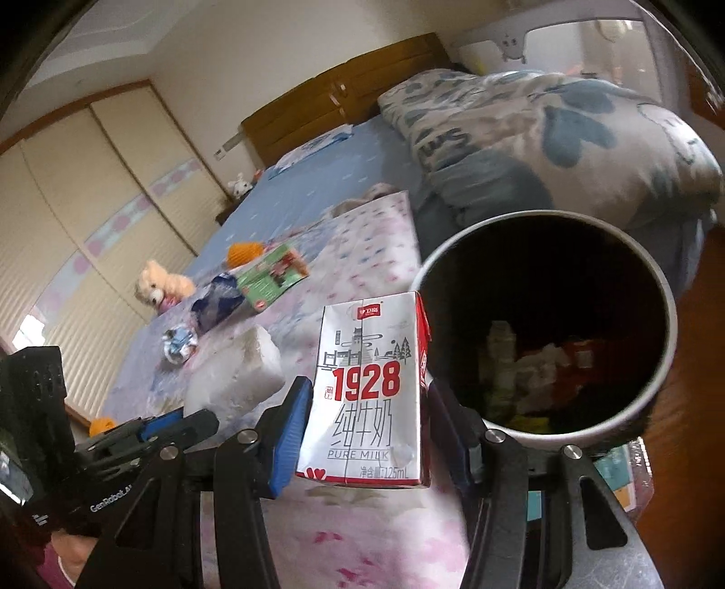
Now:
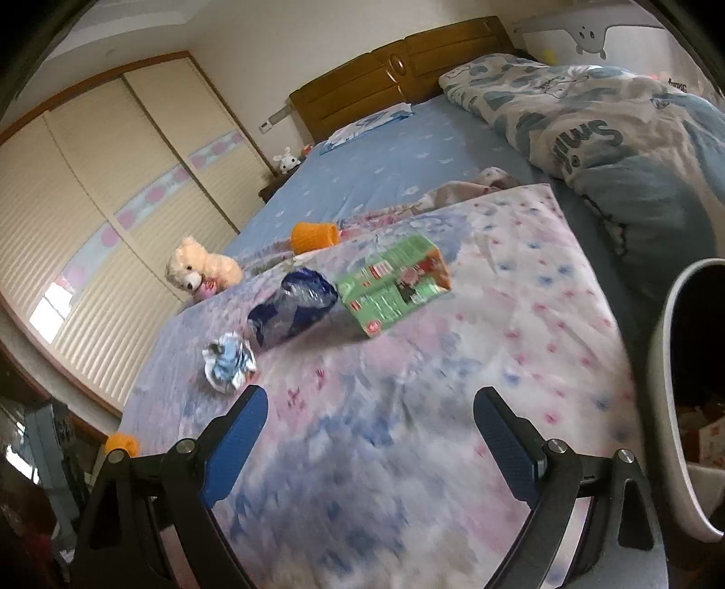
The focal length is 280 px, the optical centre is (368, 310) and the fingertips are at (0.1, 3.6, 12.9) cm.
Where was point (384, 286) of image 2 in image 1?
[261, 276]
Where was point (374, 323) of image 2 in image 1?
[260, 301]
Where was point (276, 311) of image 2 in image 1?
[207, 303]
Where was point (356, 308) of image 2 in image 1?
[246, 292]
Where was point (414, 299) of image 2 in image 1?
[284, 284]
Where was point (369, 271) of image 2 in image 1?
[255, 269]
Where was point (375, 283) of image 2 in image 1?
[256, 275]
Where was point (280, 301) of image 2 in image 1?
[209, 295]
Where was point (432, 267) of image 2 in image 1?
[291, 262]
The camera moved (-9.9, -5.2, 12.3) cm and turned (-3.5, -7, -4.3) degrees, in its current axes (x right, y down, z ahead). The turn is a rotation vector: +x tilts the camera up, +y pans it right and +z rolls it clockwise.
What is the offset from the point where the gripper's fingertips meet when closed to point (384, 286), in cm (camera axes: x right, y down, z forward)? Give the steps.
Match in image 1: (261, 276)
Lens distortion: too large to triangulate
Depth by eye ≈ 21.2 cm
Right of the camera = (x - centre x) * depth / focal length = (384 - 368) * 21.2 / 280 = 1.2 cm
Down from the camera = (y - centre y) * depth / focal length = (286 - 310) * 21.2 / 280 = -1.8 cm
Offset = (right, down, depth) - fingertips = (1.2, -1.8, 21.2) - (0.1, 3.6, 12.9) = (1.1, -5.4, 8.3) cm
Is that point where the fingertips would close? no
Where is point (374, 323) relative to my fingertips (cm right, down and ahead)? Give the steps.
Match in image 1: (260, 301)
Lens distortion: too large to triangulate
Depth by eye ≈ 22.7 cm
Right of the camera = (x - centre x) * depth / focal length = (374 - 368) * 22.7 / 280 = 0.5 cm
Down from the camera = (y - centre y) * depth / focal length = (323 - 310) * 22.7 / 280 = 1.1 cm
Offset = (right, down, depth) - fingertips = (0.5, 1.1, 22.7) - (0.1, 3.6, 12.9) = (0.4, -2.5, 9.8) cm
Is that point where the fingertips would close? no
